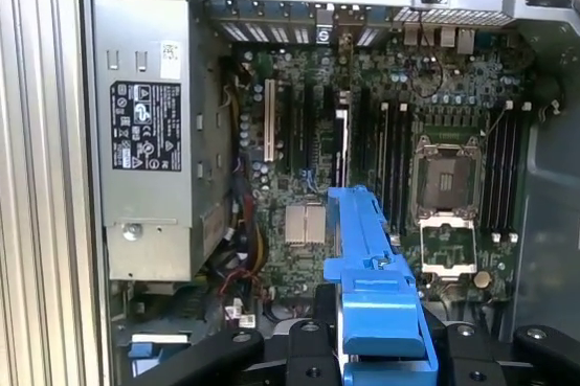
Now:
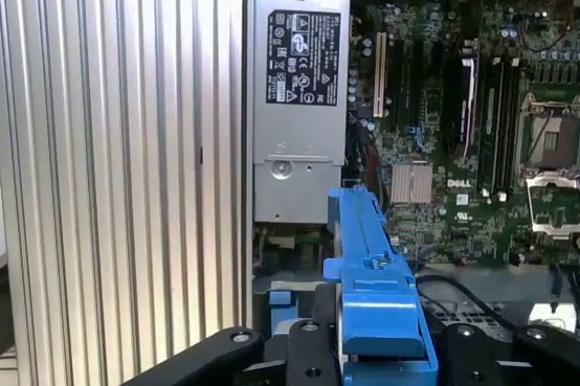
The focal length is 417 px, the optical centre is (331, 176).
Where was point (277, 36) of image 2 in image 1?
[120, 105]
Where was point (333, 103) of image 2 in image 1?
[178, 168]
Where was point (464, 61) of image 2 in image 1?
[338, 112]
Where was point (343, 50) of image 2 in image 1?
[185, 118]
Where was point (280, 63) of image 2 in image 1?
[124, 131]
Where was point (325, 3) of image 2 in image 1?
[165, 74]
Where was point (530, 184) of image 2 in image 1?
[423, 225]
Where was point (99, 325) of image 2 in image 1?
[13, 358]
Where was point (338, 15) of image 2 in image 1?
[178, 85]
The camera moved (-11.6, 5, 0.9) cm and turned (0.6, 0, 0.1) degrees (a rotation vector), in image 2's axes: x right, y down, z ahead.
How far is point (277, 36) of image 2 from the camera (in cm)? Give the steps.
In image 1: (120, 105)
Lens distortion: small
With the camera's turn undone = (120, 105) rotated by (-0.6, 0, -0.1) degrees = (120, 110)
Parallax in x = 120 - 277 = -157 px
Pixels from centre = 120 - 331 = -211 px
Depth = (focal length · move right - pixels from centre · move ahead) / parallax = (417 · (-11.6) - (-211) · 0.9) / (-157) = (-4837.2 - (-189.9)) / (-157) = -4647.3 / (-157) = 29.6 cm
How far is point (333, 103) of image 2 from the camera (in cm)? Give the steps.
In image 1: (178, 168)
Lens distortion: small
With the camera's turn undone = (178, 168) rotated by (-0.6, 0, -0.1) degrees = (178, 173)
Parallax in x = 178 - 333 = -155 px
Pixels from centre = 178 - 331 = -153 px
Depth = (focal length · move right - pixels from centre · move ahead) / parallax = (417 · (-11.6) - (-153) · 0.9) / (-155) = (-4837.2 - (-137.7)) / (-155) = -4699.5 / (-155) = 30.3 cm
